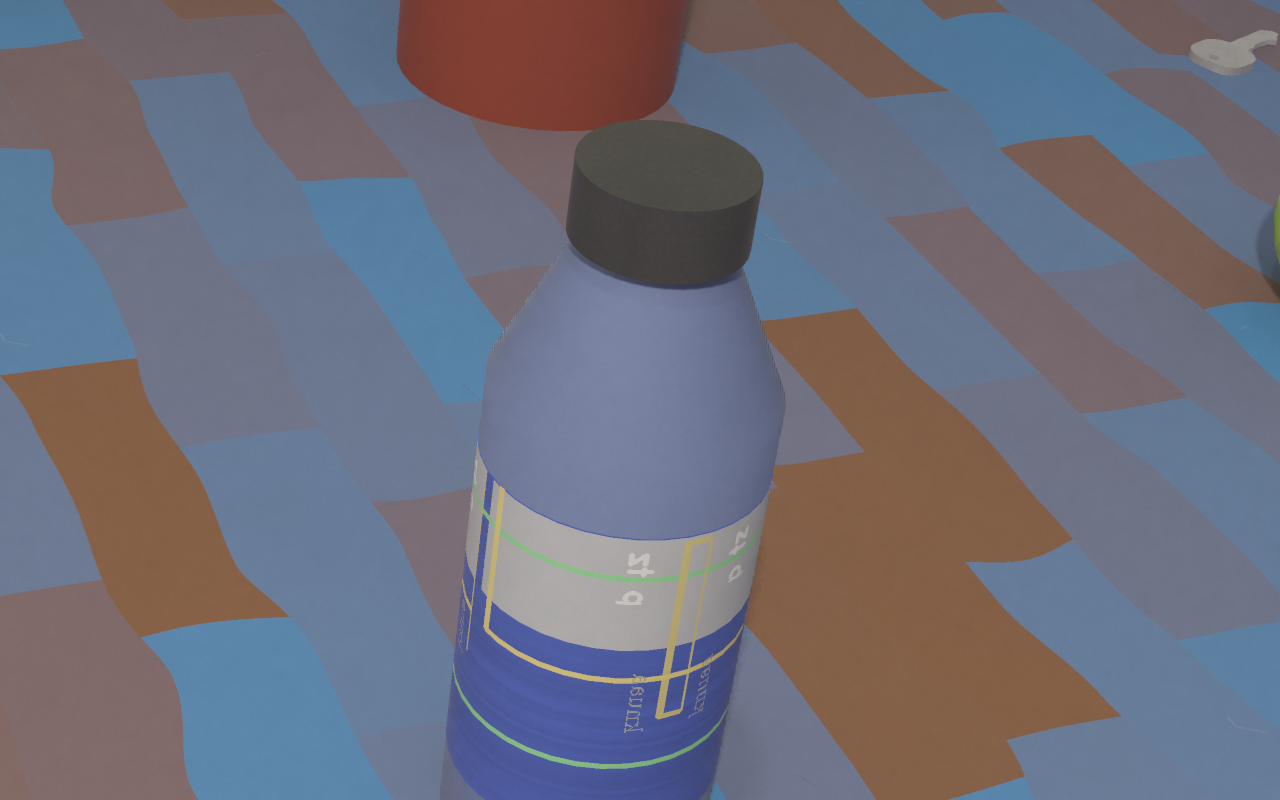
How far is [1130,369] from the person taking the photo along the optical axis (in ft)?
1.99

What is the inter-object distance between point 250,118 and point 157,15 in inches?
2.69

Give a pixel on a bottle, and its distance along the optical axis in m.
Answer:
(619, 487), 0.377 m

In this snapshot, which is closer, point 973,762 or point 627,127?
point 627,127

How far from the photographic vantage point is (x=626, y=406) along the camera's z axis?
0.37 meters

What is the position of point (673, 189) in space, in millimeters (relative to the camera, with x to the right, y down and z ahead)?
(5, -32, 367)

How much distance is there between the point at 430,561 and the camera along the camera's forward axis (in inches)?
19.79

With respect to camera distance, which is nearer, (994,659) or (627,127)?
(627,127)

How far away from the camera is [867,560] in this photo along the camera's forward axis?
0.52 metres

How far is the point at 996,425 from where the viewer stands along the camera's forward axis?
1.887 feet

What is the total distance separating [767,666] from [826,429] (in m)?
0.09

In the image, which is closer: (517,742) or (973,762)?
(517,742)

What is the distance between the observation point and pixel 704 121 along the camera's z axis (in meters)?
0.69

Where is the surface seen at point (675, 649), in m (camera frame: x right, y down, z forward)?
(0.006, 0.042, 0.399)

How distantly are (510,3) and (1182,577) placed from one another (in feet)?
0.81

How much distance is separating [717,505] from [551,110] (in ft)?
1.00

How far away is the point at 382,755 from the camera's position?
45.1 cm

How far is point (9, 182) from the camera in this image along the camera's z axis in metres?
0.61
